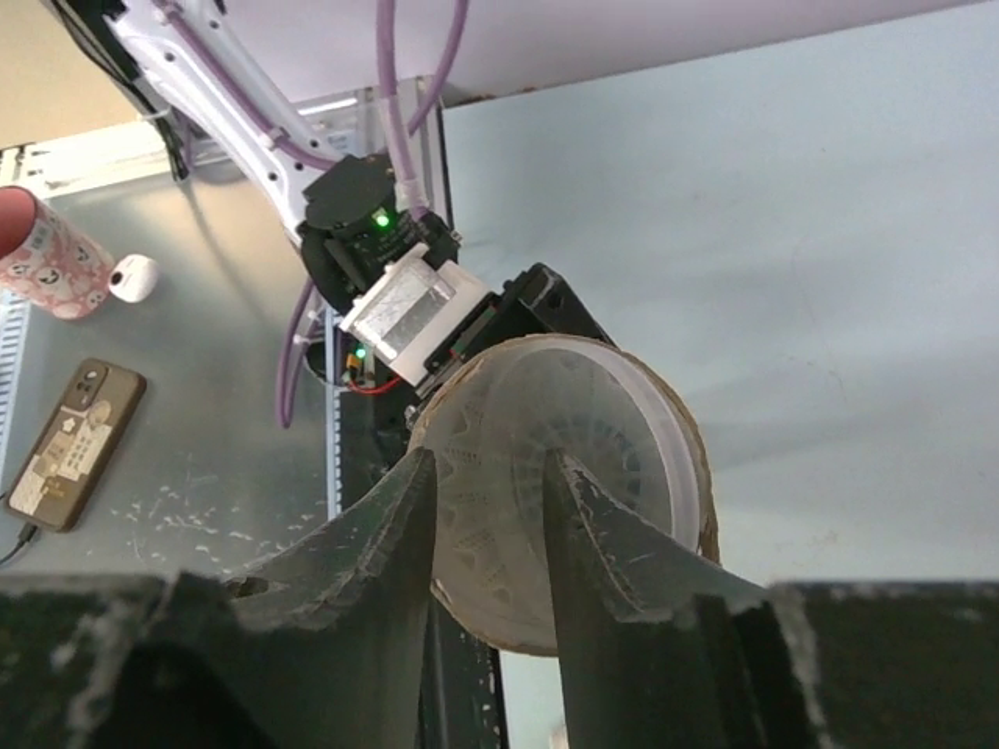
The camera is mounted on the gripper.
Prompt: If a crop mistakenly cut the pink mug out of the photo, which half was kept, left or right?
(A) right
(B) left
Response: (A)

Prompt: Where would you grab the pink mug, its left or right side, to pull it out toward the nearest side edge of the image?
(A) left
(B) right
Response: (A)

